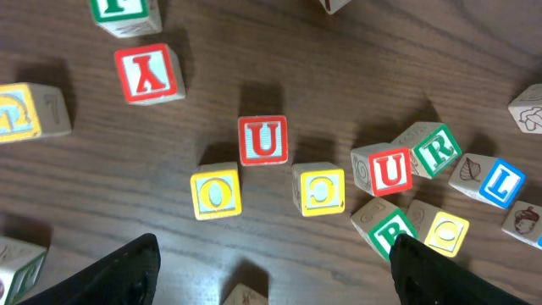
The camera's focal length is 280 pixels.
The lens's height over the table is 20.4cm.
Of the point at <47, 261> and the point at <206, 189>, the point at <206, 189> is higher.
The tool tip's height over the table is 11.5cm.
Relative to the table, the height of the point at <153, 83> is 3.1cm.
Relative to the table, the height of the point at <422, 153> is 3.1cm.
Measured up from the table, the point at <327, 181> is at 3.0cm.
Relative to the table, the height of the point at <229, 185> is 3.1cm.
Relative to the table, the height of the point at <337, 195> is 3.1cm.
